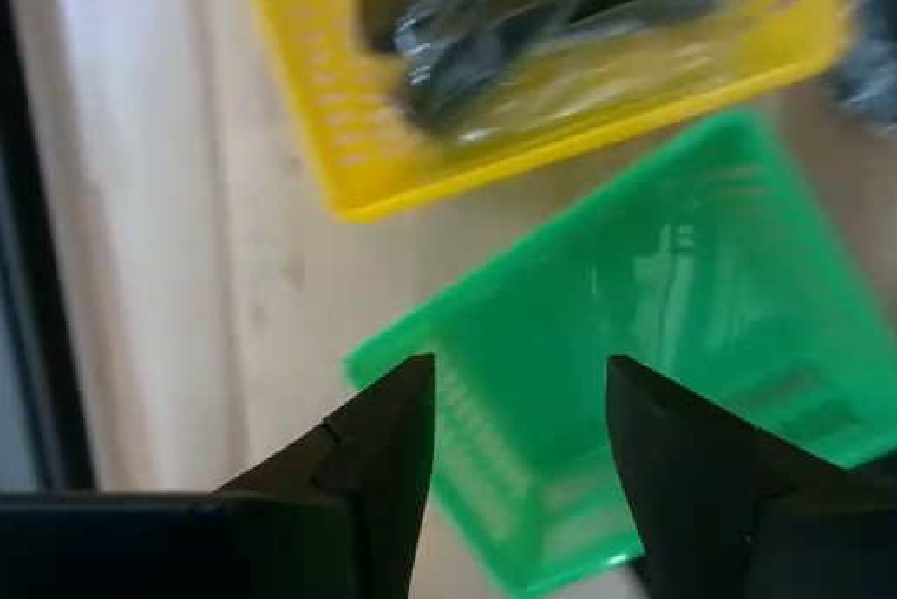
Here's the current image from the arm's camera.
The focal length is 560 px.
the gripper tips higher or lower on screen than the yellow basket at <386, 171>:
lower
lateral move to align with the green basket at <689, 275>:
right by 7.2 cm
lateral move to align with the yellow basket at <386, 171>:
left by 4.2 cm
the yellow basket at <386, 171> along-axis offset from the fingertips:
10.1 cm
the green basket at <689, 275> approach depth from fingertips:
11.0 cm
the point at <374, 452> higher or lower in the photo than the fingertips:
lower
